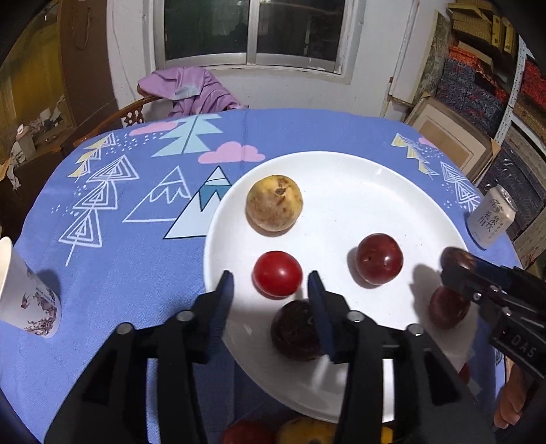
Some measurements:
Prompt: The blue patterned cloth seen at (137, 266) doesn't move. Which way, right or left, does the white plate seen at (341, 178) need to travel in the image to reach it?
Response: left

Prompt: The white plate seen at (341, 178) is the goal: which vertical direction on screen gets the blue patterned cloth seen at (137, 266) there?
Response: up

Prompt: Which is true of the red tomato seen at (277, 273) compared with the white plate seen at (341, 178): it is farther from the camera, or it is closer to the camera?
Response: closer

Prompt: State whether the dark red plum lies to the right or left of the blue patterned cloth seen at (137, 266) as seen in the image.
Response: right

